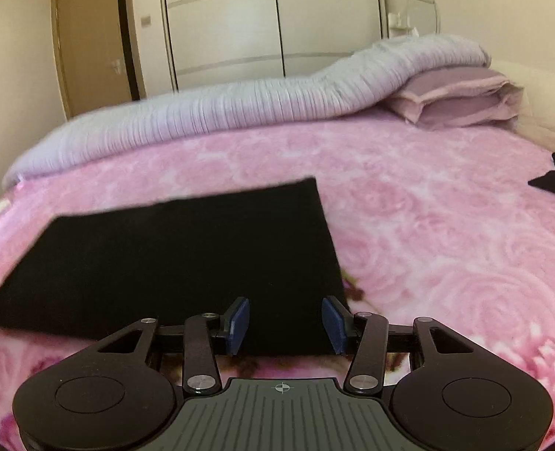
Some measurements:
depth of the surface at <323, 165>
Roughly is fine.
Estimated at 18 inches.
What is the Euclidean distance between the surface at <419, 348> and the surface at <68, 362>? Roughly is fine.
Around 4 inches, point to point.
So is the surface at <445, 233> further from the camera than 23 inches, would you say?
No.
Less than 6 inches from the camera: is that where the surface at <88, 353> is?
Yes.
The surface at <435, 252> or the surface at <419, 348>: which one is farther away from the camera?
The surface at <435, 252> is deeper.
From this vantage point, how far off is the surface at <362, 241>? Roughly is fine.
The camera is 10 inches from the surface at <362, 241>.
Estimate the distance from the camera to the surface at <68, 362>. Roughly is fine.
Approximately 2 inches.
